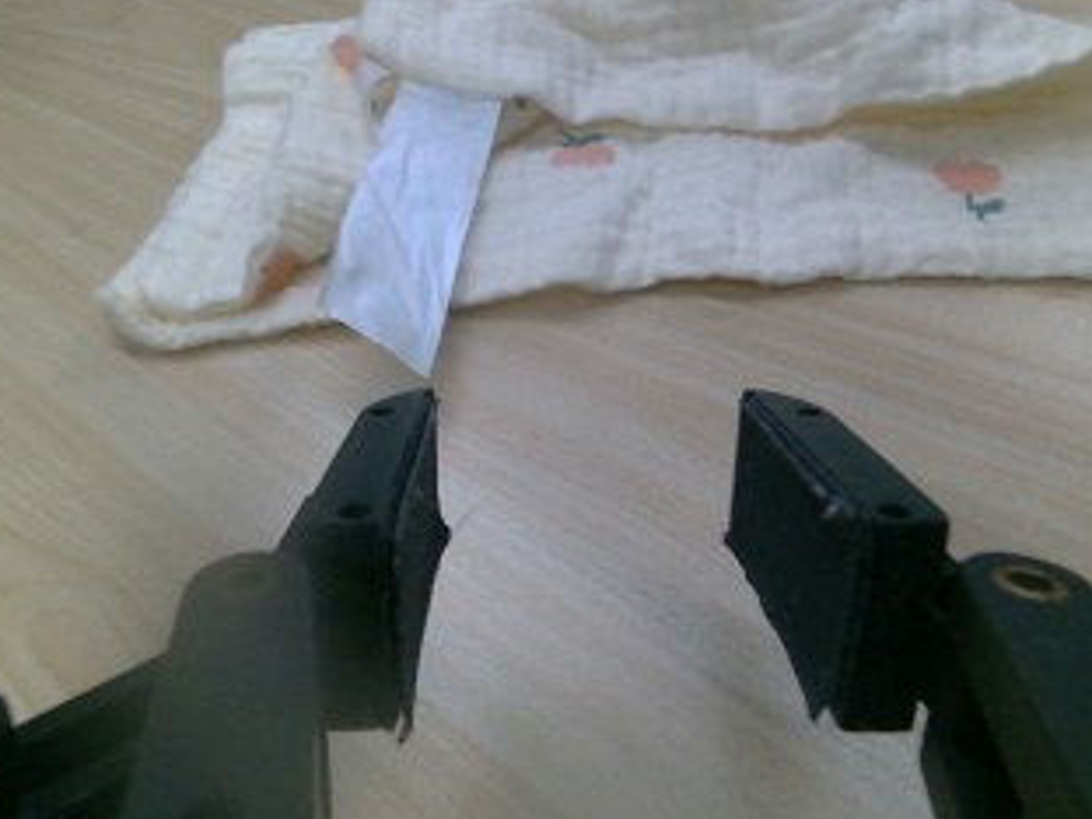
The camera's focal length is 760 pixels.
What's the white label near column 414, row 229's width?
Roughly 0.028 m.
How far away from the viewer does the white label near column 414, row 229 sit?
Depth: 0.184 m.
